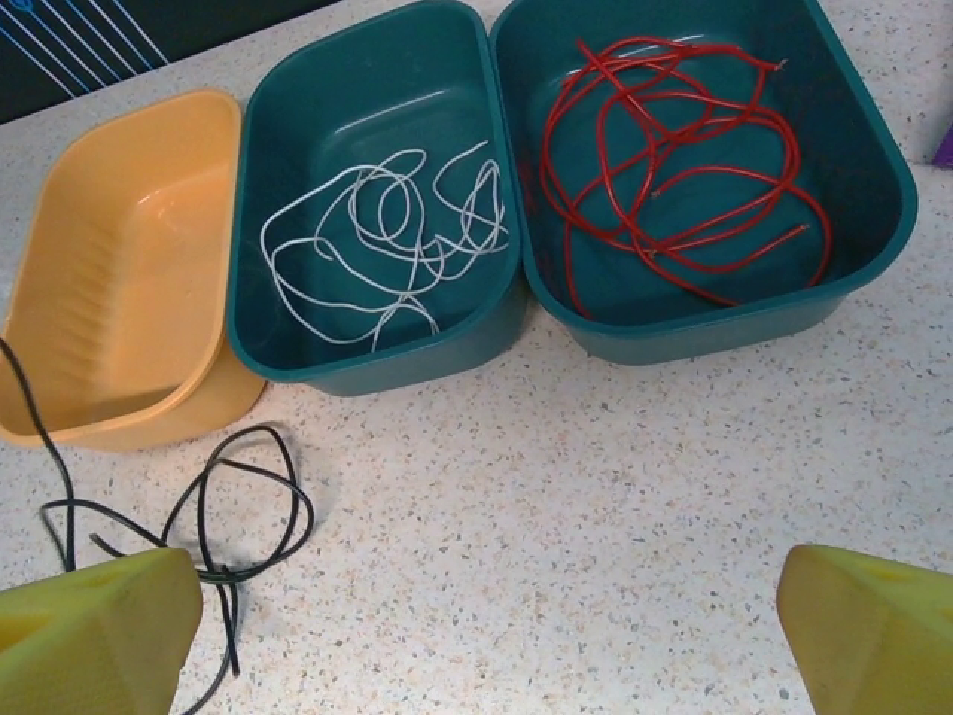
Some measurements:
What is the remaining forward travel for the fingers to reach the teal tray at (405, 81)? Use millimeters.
384 mm.

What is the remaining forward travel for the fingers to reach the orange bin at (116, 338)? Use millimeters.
312 mm.

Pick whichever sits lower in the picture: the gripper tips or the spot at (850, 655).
The spot at (850, 655).

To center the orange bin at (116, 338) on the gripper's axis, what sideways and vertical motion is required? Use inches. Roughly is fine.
10 in to the left, 4 in down.

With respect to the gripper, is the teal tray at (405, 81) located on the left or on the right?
Left.

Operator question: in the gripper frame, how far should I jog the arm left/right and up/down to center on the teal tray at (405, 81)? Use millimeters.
54 mm to the left, 70 mm up.

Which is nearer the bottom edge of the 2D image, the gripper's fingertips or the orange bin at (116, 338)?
The gripper's fingertips.

